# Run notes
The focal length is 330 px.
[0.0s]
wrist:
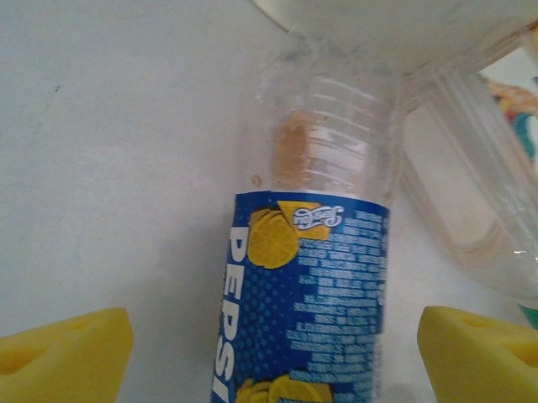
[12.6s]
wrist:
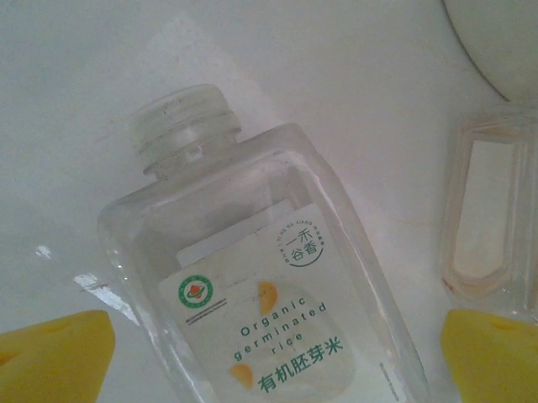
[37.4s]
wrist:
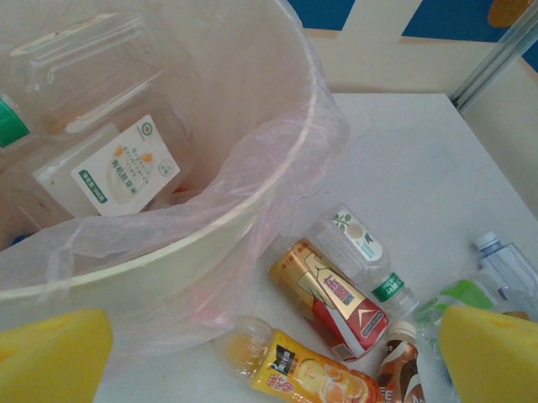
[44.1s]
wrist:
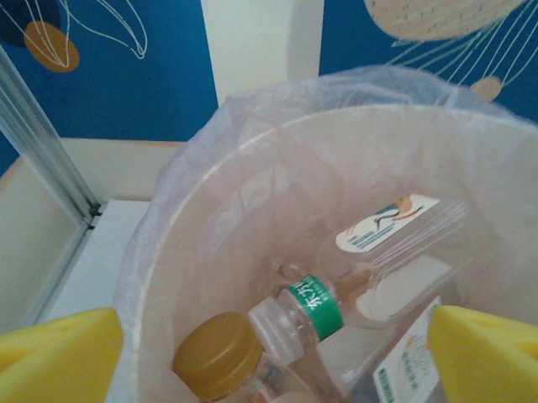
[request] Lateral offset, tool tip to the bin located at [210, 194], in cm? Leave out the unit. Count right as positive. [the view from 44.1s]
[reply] -3.4
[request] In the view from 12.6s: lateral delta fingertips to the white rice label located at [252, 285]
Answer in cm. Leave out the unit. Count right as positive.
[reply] -0.8
